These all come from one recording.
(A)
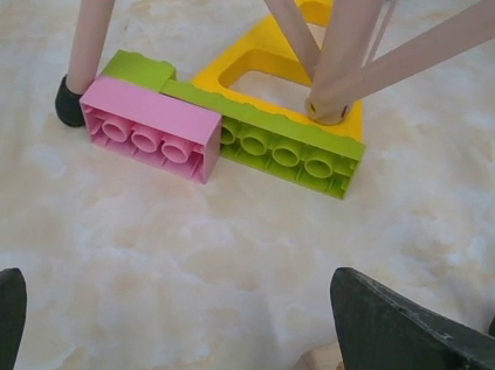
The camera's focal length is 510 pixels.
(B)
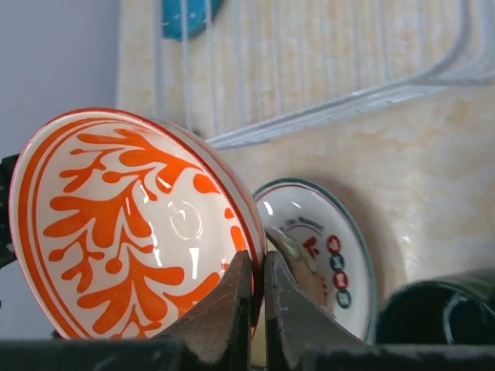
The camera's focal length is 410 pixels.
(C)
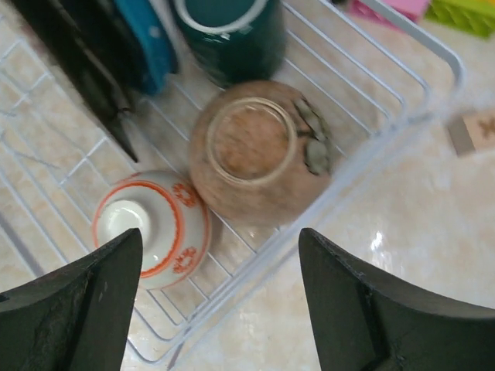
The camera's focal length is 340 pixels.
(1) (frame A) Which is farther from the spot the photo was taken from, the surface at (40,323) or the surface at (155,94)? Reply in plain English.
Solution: I'd go with the surface at (155,94).
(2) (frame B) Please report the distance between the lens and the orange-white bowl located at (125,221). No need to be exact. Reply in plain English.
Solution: Approximately 195 millimeters.
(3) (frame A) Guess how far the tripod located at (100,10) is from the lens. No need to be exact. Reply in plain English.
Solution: It's roughly 205 millimeters from the lens.
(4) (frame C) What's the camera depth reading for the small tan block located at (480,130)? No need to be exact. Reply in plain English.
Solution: 282 millimeters.
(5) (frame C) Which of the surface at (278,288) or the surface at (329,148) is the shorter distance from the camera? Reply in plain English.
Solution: Closer: the surface at (329,148)
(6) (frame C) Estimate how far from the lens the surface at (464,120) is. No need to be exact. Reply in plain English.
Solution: 285 millimeters, roughly.
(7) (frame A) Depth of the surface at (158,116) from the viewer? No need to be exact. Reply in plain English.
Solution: Maybe 228 millimeters.
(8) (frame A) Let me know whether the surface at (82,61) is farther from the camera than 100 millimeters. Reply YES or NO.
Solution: YES
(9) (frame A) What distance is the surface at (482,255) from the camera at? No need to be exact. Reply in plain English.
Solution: 239 millimeters.
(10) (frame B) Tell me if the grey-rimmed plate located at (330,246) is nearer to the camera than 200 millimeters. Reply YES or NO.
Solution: NO
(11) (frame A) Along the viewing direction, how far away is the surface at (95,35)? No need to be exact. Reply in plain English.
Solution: Around 215 millimeters.
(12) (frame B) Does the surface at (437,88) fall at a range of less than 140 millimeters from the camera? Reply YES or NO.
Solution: NO
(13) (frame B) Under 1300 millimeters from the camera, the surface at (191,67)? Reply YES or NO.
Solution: YES
